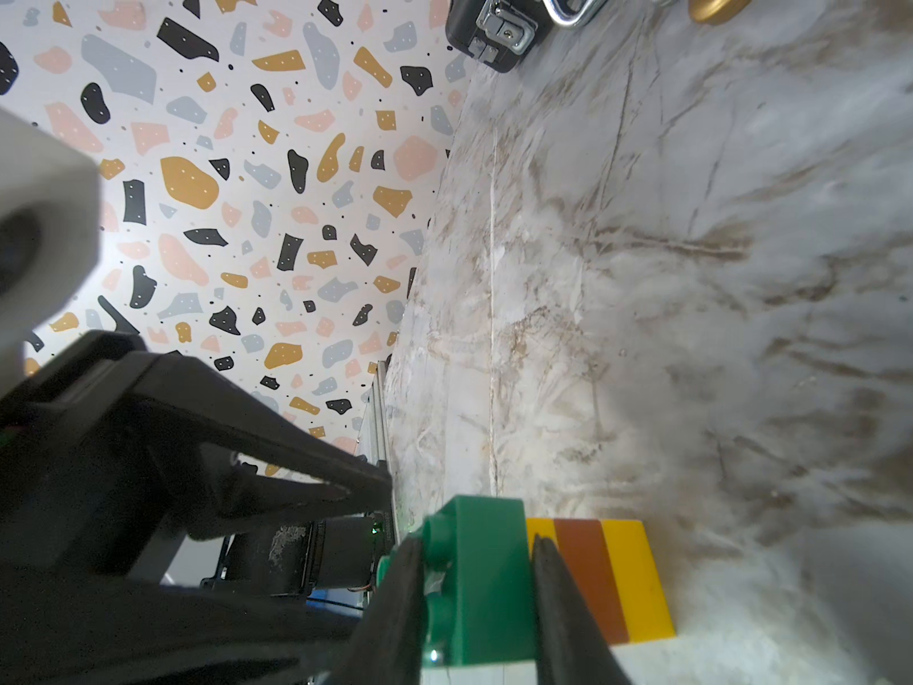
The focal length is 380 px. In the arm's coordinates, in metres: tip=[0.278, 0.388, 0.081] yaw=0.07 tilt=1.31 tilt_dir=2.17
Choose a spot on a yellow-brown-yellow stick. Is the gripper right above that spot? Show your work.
Yellow-brown-yellow stick: pixel (598, 575)
Going straight down, the gripper lands at: (482, 559)
Gap right in the image ≈ -0.007 m (as if seen from straight overhead; perspective puts the point's pixel right of the landing spot)
Gap up in the image ≈ -0.004 m
Image right, in the arm's axes = (cos(yaw), sin(yaw)) = (cos(0.07), sin(0.07)) = (0.998, 0.070)
Image up, in the arm's axes = (-sin(yaw), cos(yaw)) = (-0.070, 0.998)
Move = gap right · image right + gap up · image up = -0.007 · (0.998, 0.070) + (-0.004) · (-0.070, 0.998) = (-0.007, -0.004) m
Target = tip + move = (0.278, 0.388) + (-0.007, -0.004) = (0.271, 0.384) m
Distance to move = √((-0.007)² + (-0.004)²) = 0.008 m
Lined up (within 0.02 m)? 0.008 < 0.02, so yes
